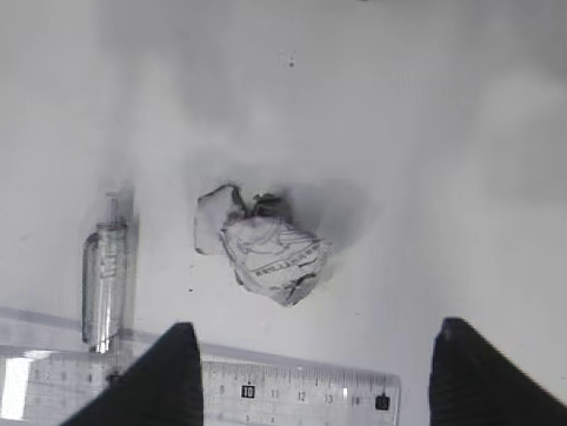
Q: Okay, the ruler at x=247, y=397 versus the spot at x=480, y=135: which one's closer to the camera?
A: the spot at x=480, y=135
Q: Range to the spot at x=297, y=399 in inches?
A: 8.6 inches
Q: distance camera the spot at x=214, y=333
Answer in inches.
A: 8.8 inches
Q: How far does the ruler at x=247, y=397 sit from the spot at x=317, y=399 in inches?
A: 1.0 inches
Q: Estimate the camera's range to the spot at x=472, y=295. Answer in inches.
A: 7.9 inches
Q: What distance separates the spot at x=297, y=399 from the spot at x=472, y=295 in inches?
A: 3.0 inches
